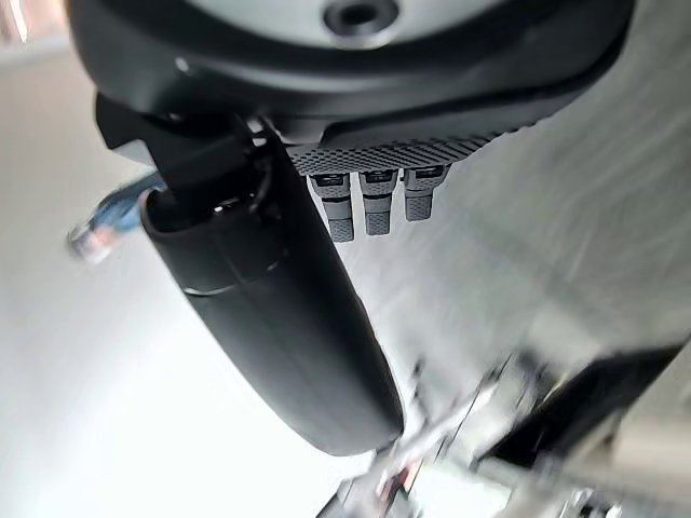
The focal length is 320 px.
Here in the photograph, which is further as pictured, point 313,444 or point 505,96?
point 313,444

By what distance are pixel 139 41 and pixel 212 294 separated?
0.135 feet

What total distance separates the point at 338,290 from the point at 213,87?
4.6 cm

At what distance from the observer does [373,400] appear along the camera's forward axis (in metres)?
0.093

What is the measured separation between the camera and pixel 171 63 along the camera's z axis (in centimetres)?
4.7

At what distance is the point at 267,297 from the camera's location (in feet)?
0.214

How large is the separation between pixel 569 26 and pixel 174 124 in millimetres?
65

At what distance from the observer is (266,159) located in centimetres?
6.0

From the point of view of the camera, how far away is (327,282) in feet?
0.236

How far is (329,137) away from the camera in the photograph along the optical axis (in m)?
0.065

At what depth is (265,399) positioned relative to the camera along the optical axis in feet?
0.288

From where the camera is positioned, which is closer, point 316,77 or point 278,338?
point 316,77

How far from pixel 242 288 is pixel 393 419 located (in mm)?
68

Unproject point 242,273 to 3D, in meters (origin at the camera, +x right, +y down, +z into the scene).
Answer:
(-0.019, 0.001, 0.061)

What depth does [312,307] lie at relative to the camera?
71mm

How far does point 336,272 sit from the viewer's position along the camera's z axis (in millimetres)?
74

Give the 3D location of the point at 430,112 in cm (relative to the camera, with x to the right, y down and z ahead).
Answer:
(1.5, -2.8, 5.7)

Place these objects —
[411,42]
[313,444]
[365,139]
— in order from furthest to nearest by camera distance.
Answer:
[313,444]
[365,139]
[411,42]

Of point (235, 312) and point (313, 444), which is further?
point (313, 444)

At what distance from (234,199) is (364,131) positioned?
0.092 feet

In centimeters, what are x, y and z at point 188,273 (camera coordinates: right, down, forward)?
(-3.0, 0.1, 6.3)

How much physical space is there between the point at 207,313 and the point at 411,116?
0.183ft

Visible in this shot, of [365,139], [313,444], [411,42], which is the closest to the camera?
[411,42]
